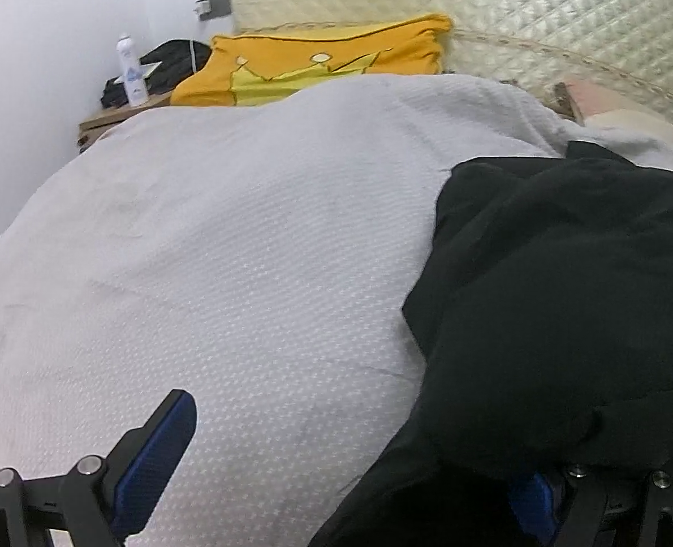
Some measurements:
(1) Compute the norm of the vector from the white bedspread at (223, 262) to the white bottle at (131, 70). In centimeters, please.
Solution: 83.8 centimeters or so.
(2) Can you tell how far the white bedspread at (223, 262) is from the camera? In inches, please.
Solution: Depth: 10.1 inches.
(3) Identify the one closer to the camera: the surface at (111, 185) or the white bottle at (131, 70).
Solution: The surface at (111, 185) is the nearer one.
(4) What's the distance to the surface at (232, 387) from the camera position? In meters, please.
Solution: Approximately 0.186 meters.
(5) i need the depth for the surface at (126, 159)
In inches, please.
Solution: Depth: 17.7 inches.
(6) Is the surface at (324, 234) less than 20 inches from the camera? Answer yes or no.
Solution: Yes
